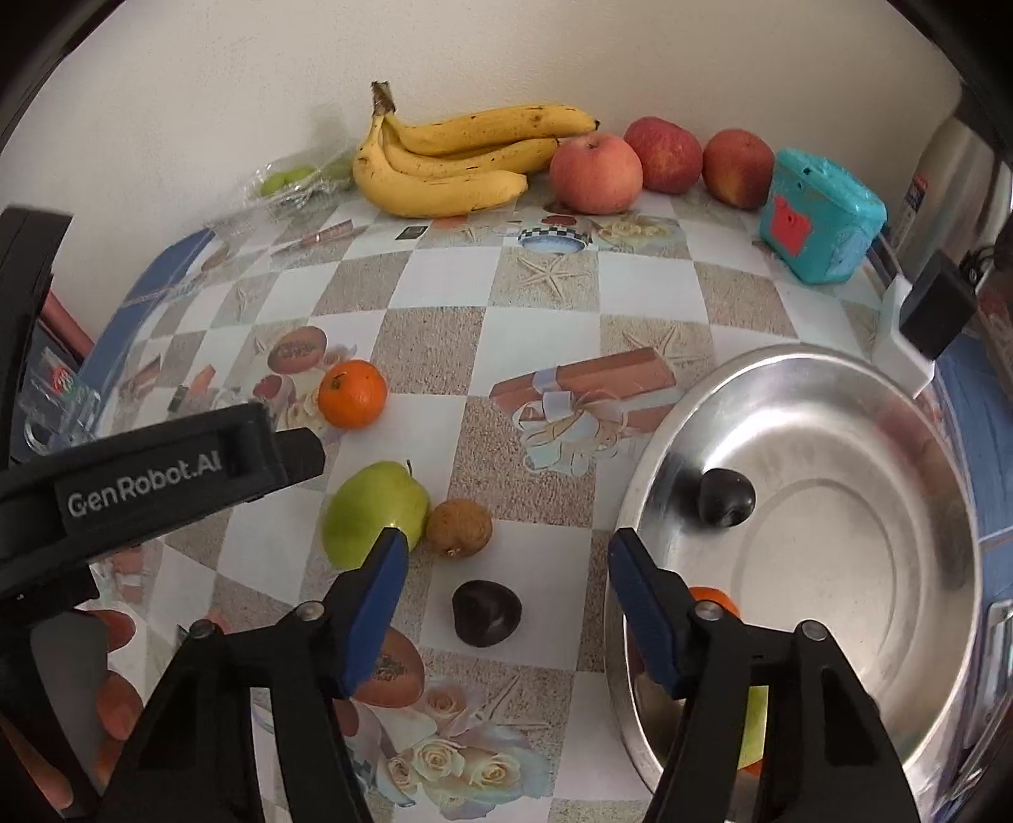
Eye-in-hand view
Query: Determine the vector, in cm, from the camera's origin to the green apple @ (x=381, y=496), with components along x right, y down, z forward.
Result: (-4.6, 2.3, 14.0)
